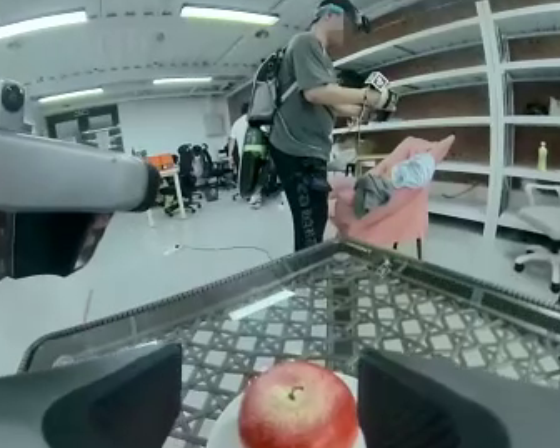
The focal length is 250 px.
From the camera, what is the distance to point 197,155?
4.290m

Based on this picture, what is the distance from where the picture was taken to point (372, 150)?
100.92 inches

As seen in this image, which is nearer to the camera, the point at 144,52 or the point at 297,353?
the point at 297,353

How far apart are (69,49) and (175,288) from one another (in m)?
3.426

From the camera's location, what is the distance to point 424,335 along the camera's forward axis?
0.244 meters

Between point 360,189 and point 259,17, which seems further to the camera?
point 259,17

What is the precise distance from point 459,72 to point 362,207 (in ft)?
5.072

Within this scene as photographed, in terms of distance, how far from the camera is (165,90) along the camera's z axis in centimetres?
419.3

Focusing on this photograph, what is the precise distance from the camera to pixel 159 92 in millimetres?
4173

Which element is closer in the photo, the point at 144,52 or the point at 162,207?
the point at 144,52

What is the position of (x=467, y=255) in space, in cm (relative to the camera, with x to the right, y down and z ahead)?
(127.3, 21.7, 148.4)

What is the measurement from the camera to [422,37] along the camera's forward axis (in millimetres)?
1677

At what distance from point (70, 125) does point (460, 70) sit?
598.5cm

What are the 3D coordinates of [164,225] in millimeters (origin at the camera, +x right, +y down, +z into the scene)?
(-1458, 24, 2975)

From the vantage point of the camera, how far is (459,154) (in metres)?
2.128

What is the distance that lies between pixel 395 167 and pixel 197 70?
423.0 cm

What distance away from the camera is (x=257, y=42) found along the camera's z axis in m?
3.365
